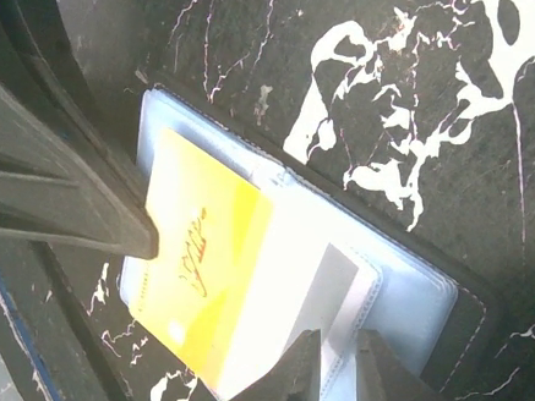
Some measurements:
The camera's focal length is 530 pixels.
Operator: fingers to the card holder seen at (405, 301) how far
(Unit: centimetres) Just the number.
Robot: 2.3
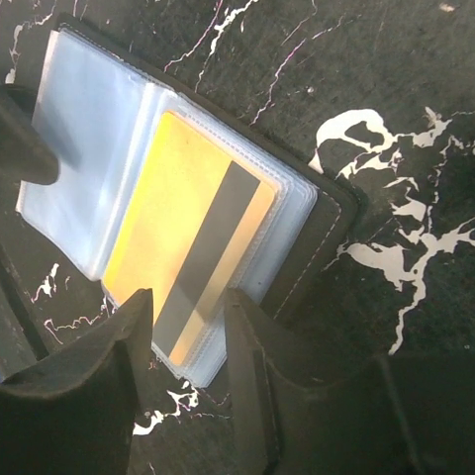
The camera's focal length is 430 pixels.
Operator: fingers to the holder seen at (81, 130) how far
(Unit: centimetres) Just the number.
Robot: 9.2
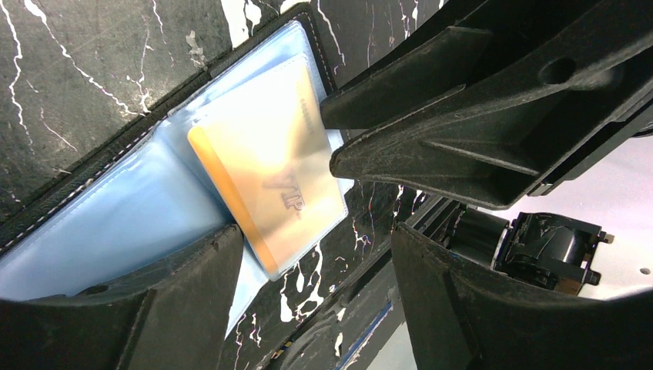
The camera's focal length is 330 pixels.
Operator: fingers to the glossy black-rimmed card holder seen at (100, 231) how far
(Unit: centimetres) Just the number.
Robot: 8.1
